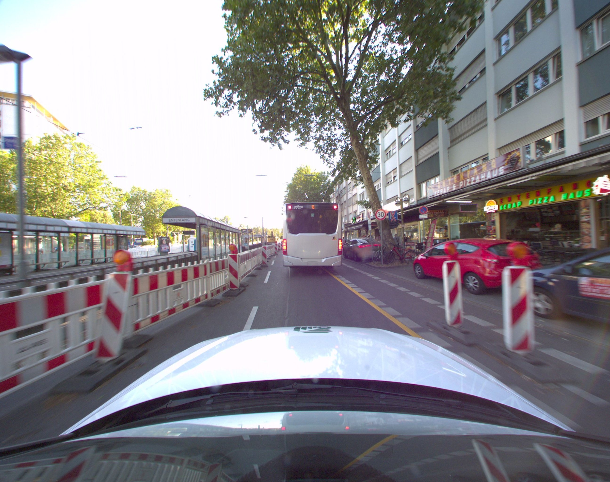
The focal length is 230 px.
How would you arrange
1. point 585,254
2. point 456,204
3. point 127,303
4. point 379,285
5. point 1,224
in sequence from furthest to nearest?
point 456,204
point 1,224
point 379,285
point 585,254
point 127,303

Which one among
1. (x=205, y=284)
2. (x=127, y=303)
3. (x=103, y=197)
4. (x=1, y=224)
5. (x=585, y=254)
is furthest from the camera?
(x=103, y=197)

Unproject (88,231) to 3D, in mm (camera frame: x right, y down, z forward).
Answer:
(-14351, -490, 14815)

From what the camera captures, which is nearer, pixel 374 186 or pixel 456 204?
pixel 374 186

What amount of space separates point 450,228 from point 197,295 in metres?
15.9

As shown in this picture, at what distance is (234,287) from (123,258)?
65.9 feet

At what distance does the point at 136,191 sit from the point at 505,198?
266ft

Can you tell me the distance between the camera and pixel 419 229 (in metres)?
19.2

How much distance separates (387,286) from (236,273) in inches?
188

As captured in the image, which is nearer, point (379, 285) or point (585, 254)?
point (585, 254)

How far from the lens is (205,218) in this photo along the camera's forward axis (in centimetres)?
1232

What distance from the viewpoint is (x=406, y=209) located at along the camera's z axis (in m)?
17.1

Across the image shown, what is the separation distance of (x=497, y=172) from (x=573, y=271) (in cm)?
734

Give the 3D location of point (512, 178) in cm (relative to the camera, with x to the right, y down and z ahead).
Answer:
(776, -229, 873)

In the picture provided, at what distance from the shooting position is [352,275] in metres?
9.69

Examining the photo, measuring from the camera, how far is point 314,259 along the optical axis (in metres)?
9.35

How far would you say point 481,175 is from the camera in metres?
10.3

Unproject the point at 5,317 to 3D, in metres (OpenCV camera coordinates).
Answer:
(-2.86, 0.72, 2.15)

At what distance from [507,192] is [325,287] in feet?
34.8

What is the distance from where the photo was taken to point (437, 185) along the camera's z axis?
13.4m

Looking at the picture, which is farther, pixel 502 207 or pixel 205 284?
pixel 502 207

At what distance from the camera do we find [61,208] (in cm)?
3195

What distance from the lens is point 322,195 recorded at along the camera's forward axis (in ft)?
146
